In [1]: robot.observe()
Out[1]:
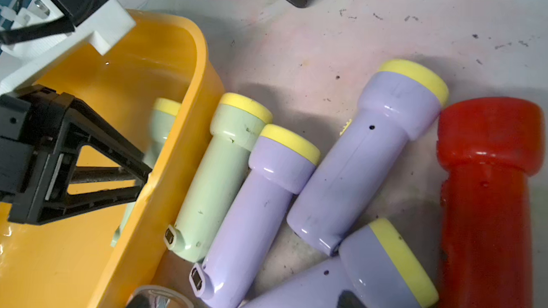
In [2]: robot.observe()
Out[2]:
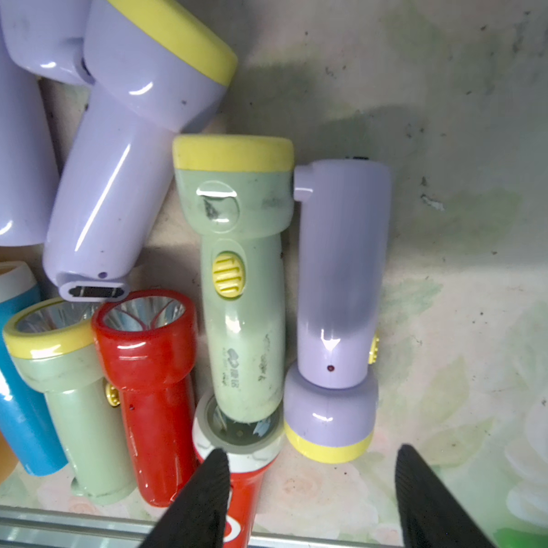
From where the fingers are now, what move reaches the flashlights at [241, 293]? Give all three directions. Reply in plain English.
Should be 27 millimetres to the left, 27 millimetres up and 49 millimetres forward.
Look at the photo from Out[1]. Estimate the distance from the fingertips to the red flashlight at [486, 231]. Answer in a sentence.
That's about 134 millimetres.
